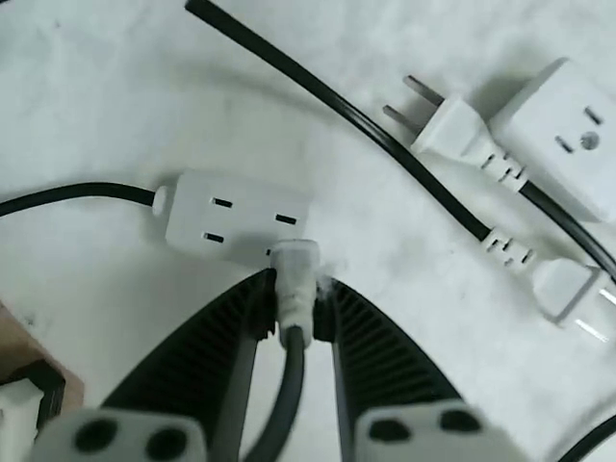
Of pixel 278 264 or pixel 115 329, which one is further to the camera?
pixel 115 329

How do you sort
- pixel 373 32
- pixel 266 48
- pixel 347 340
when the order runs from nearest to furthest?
pixel 347 340 → pixel 266 48 → pixel 373 32

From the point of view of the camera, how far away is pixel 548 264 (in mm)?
144

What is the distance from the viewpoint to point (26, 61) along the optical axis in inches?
6.43

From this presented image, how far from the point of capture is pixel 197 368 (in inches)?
3.66

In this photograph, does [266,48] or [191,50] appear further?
[191,50]

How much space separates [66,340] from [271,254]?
0.092 m

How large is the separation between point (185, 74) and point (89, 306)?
9.5cm

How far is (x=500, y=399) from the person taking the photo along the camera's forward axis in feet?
0.524

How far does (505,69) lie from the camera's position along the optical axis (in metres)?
0.153

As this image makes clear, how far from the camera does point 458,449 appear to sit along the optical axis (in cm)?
7.1

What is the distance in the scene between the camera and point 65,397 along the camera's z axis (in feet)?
0.554

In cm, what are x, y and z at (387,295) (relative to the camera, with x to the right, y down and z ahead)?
(2.6, 2.4, 16.0)

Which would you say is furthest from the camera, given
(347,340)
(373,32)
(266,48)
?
(373,32)

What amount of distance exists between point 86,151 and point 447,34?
5.45 inches

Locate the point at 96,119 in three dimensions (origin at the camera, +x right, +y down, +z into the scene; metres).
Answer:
(-0.082, -0.042, 0.163)

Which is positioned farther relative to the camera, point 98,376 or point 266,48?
point 98,376

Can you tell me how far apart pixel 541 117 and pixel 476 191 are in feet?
0.106

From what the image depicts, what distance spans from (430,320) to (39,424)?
0.497ft

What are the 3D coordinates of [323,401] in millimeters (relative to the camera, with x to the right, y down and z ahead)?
(3, 64, 163)

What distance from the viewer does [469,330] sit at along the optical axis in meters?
0.159

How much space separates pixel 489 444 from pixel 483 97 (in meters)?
0.120

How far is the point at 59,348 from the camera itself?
0.551 feet
